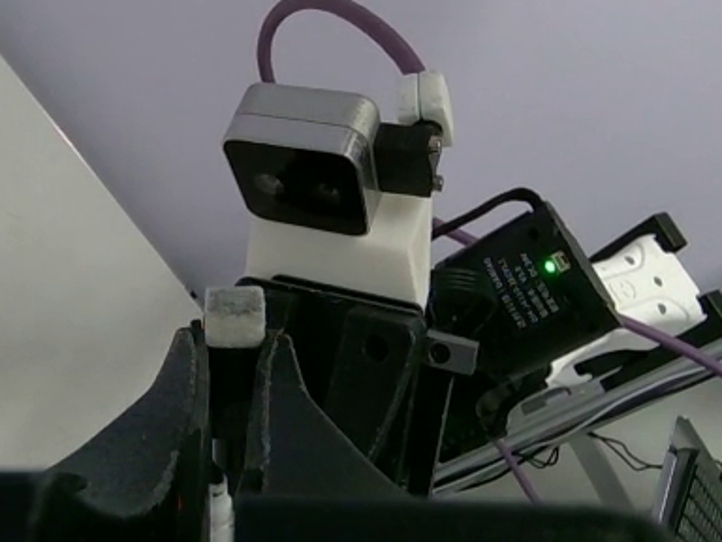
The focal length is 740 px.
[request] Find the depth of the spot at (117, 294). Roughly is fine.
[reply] Maybe 70 cm.
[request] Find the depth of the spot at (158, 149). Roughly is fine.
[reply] Maybe 82 cm.
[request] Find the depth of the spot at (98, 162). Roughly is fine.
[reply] Maybe 83 cm.
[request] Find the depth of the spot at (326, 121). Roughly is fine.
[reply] Maybe 21 cm.
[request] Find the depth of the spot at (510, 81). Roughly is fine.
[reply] Maybe 78 cm.
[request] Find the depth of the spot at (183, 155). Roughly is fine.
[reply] Maybe 83 cm.
